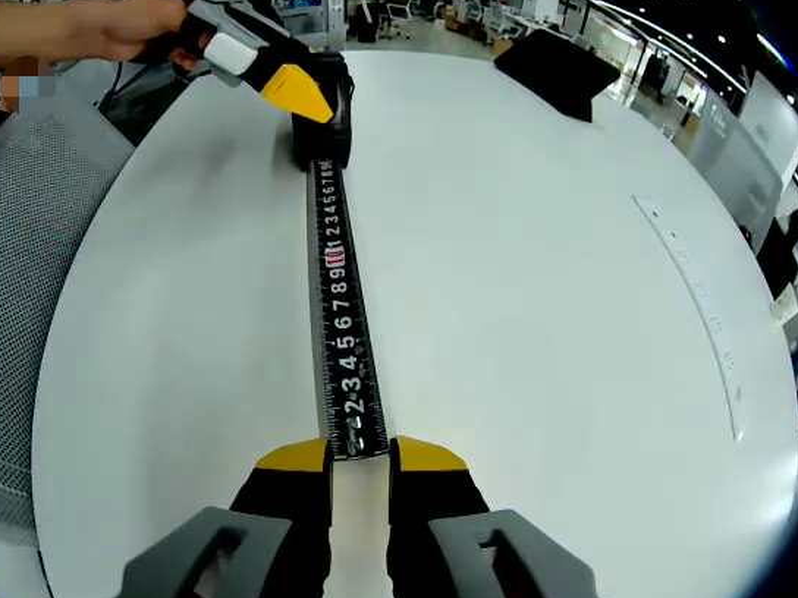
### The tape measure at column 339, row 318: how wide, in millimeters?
25

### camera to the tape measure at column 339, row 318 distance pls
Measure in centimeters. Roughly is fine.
15

